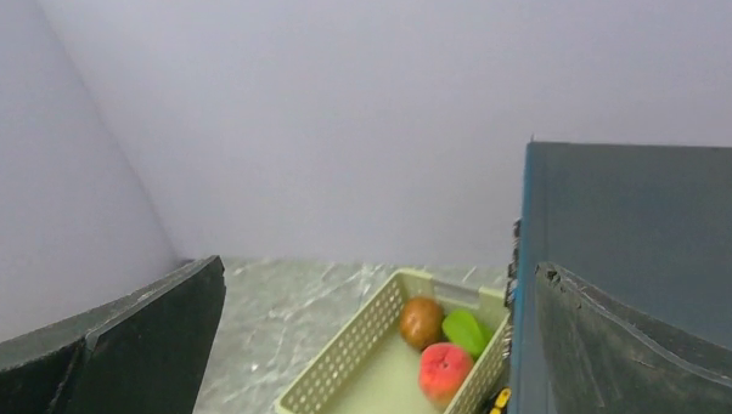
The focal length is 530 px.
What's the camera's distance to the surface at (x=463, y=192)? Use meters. 0.850m or so.
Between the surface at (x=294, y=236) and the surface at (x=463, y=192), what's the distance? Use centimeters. Somewhere around 37.1cm.
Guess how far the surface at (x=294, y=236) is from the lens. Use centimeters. Roughly 105.4cm from the viewpoint.
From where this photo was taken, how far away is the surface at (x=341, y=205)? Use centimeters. Depth: 96.5cm.
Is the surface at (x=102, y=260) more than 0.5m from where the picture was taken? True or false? True
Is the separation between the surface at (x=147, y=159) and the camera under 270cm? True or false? True
